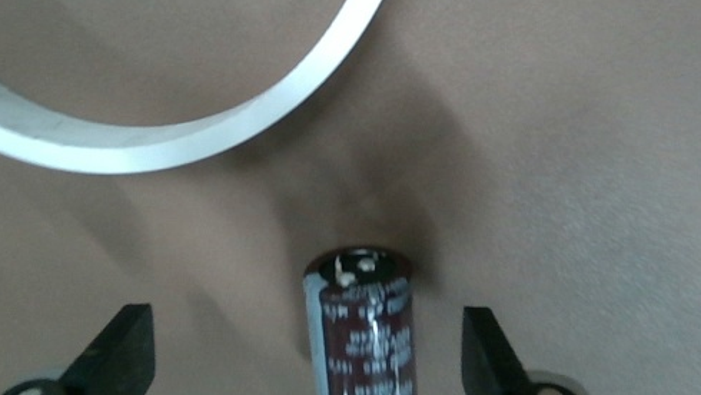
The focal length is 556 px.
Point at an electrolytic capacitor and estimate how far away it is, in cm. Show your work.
Location: (362, 345)
Opposite edges: (310, 353), (414, 341)
Span in pixels = sqrt((414 - 310)**2 + (353 - 341)**2) = 105 px
Physical span ~ 2.9 cm
Distance = focal length * physical span / span in pixels = 556 * 2.9 / 105 = 15.4 cm
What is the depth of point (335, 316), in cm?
14.8
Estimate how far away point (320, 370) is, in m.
0.155
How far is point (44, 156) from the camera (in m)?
0.145
